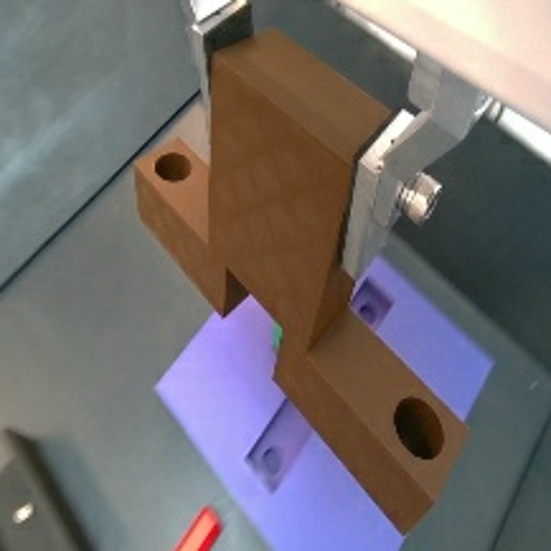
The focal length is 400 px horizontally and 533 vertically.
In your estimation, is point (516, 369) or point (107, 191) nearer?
point (516, 369)

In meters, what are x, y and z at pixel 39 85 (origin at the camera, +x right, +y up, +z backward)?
(-0.289, 0.175, -0.473)

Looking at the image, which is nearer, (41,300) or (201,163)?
(201,163)

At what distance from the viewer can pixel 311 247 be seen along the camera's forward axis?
5.27 inches

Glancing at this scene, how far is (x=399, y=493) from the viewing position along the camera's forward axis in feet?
0.490

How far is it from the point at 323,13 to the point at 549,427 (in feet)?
1.317

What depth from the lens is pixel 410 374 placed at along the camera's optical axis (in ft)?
0.539

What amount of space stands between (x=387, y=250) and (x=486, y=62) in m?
0.432

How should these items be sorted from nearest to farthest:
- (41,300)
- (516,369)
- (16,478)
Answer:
(16,478) → (516,369) → (41,300)

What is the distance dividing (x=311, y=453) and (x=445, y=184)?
9.99 inches

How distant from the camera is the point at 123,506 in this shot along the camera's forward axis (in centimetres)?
39.2

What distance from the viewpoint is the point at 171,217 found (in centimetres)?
19.8

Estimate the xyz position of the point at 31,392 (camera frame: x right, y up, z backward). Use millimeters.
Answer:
(-269, -97, -432)

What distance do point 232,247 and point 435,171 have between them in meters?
0.330

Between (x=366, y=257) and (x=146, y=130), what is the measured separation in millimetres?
488

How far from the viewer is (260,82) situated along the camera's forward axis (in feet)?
0.409

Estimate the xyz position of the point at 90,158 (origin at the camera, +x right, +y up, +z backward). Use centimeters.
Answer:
(-24.2, 11.4, -50.9)

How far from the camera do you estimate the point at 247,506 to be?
1.119 feet

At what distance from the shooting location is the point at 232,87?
13.0cm

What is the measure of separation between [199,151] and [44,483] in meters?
0.345

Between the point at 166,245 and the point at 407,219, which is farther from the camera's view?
the point at 407,219

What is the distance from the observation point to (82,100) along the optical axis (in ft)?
1.639

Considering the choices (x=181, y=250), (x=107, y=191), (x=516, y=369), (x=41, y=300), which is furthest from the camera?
(x=107, y=191)
